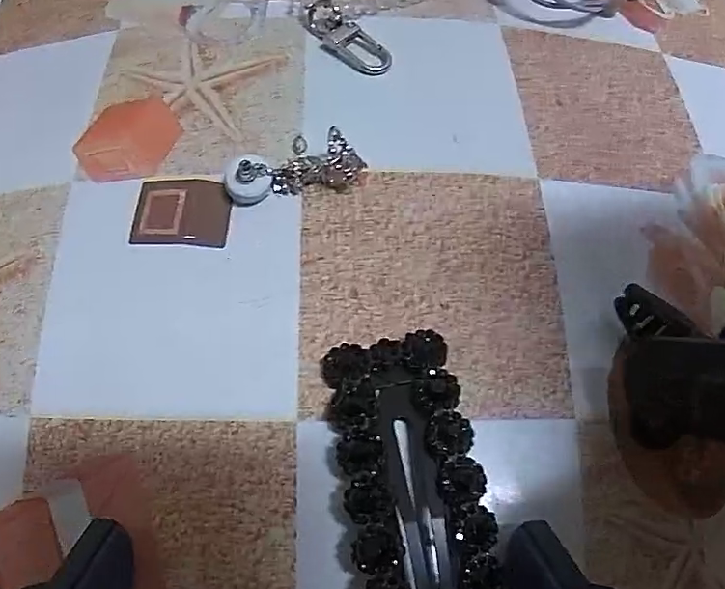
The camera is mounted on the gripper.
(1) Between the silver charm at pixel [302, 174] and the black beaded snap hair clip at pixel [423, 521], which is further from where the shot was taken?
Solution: I think the silver charm.
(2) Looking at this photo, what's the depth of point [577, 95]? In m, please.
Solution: It's 0.175 meters away.
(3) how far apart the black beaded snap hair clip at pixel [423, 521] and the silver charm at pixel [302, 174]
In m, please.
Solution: That's roughly 0.091 meters.
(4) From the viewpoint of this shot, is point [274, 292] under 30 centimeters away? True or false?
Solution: true
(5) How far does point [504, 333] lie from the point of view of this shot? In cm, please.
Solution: The depth is 13.9 centimeters.
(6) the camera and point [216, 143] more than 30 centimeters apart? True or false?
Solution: false
